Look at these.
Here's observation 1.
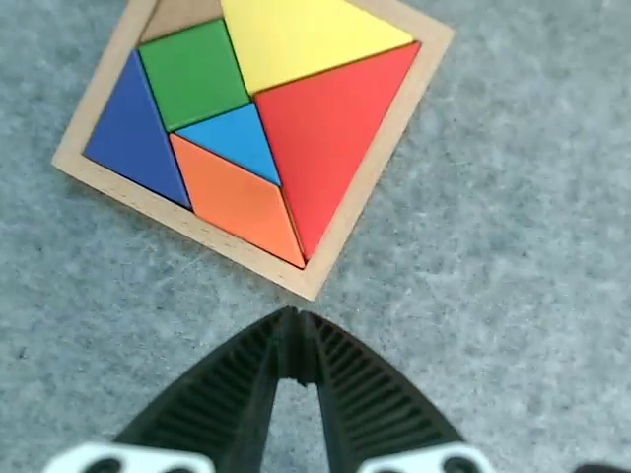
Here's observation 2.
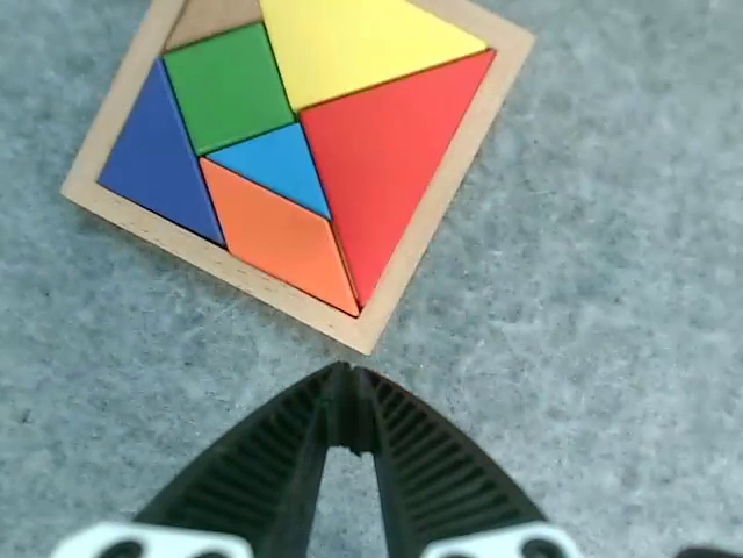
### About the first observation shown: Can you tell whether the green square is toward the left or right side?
Left

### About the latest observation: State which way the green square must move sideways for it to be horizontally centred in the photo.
Right

